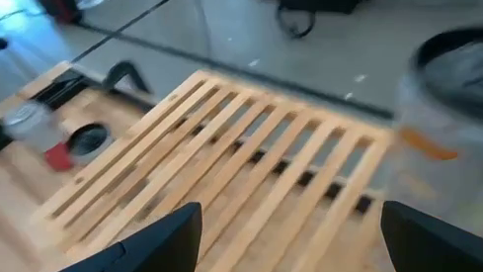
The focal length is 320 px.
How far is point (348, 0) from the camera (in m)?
2.34
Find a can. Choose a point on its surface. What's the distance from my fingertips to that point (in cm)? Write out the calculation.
Where the fingertips would meet: pixel (296, 213), depth ~ 10.9 cm
Can: pixel (29, 123), depth ~ 50.3 cm
Forward = object depth - fingertip depth = 50.3 - 10.9 = 39.4 cm
Right of the fingertips ~ -38.7 cm
Down from the fingertips ~ -7.5 cm
Distance = sqrt(forward**2 + right**2 + down**2) = sqrt(39.4**2 + (-38.7)**2 + (-7.5)**2) = 55.7 cm
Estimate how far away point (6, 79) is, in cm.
268.8
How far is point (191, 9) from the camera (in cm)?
295.7
